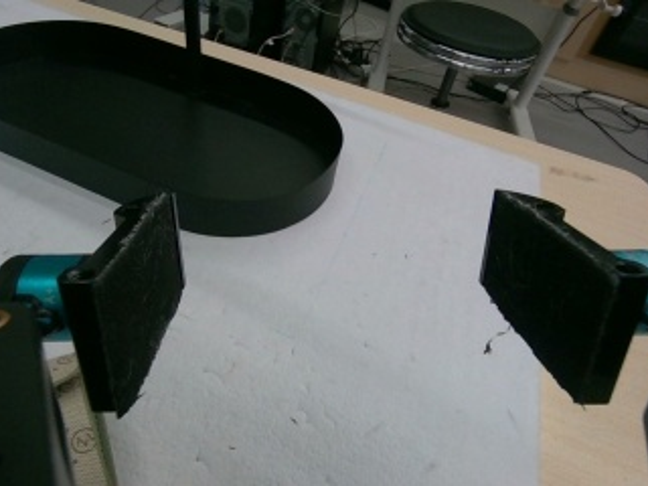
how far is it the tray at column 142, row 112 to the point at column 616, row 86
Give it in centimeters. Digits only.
247.6

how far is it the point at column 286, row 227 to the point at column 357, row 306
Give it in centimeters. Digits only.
7.0

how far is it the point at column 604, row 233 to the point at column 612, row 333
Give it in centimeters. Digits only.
33.1

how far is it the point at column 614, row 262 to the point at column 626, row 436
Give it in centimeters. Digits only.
19.8

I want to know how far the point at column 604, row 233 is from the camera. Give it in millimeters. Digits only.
359

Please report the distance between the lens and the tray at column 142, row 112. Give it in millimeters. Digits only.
337

